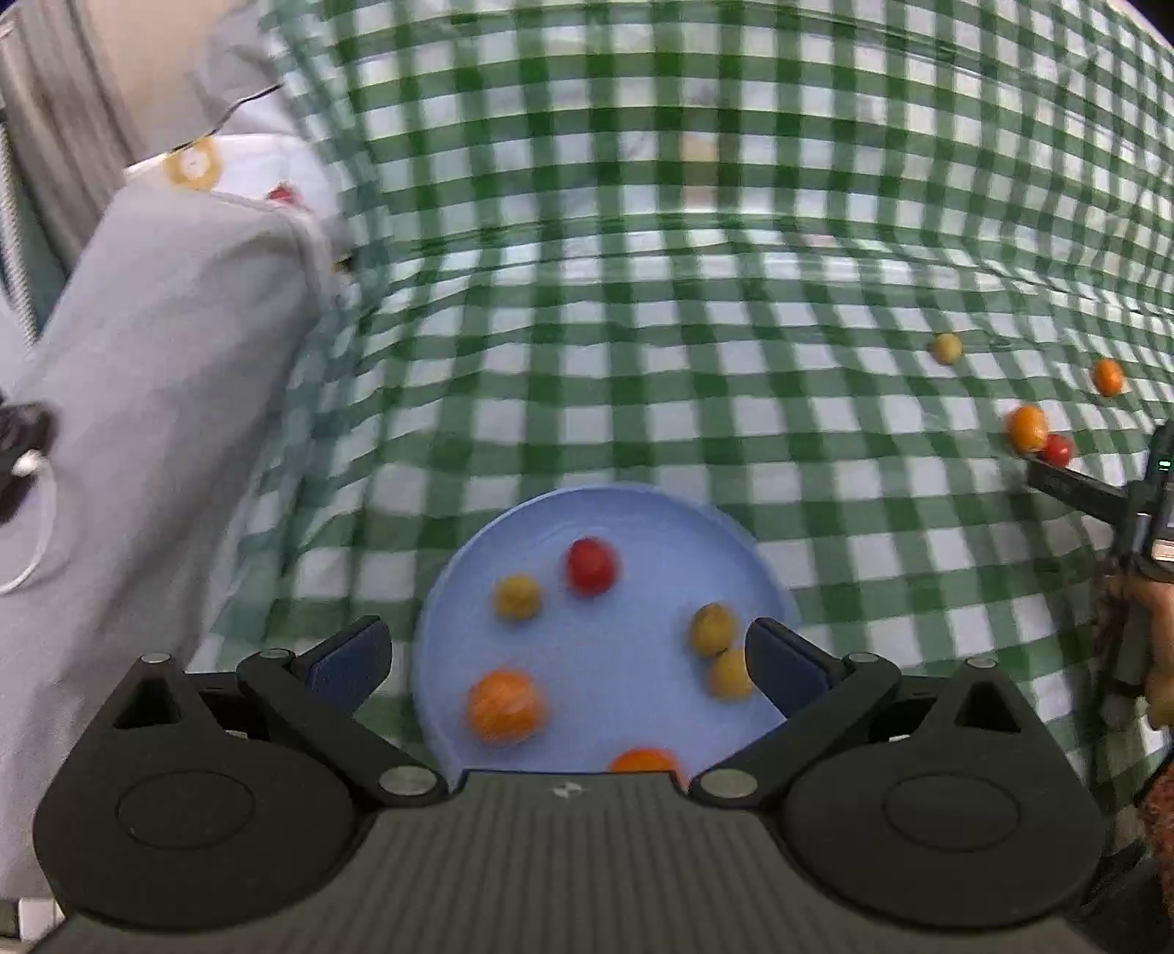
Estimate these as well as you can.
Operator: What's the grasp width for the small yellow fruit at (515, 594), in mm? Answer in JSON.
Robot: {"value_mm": 26}
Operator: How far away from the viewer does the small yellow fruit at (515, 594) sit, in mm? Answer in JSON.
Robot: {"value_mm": 288}
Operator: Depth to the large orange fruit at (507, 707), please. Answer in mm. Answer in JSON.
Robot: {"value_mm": 242}
